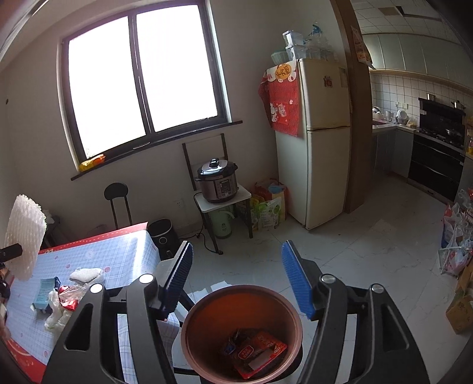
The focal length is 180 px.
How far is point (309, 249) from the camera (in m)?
1.324
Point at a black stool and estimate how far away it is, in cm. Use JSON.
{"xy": [117, 190], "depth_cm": 114.2}
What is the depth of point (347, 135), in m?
1.209
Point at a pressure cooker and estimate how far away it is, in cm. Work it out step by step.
Location: (215, 176)
Opposite edges: (216, 158), (216, 202)
Apparent span = 202 - 158 = 44 px
Actual span ~ 32.2 cm
Distance = focal length * actual span / apparent span = 180 * 32.2 / 44 = 131.7 cm
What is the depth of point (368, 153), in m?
1.353
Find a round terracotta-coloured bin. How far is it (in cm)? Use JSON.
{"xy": [230, 308], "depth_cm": 40.4}
